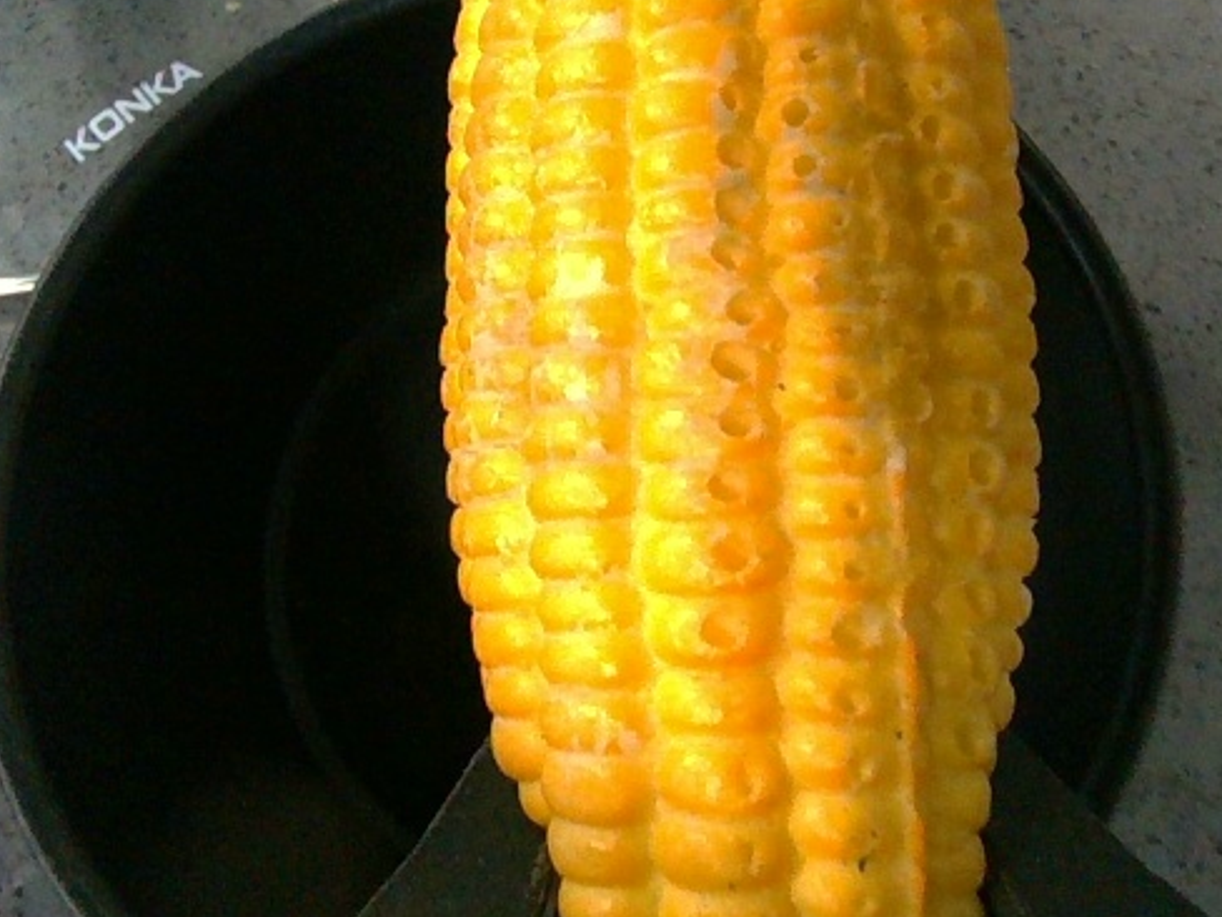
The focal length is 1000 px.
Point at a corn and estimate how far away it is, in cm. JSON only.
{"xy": [737, 349], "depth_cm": 6.7}
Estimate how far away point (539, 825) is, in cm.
6.9
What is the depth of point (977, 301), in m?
0.073
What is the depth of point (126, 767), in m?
0.151
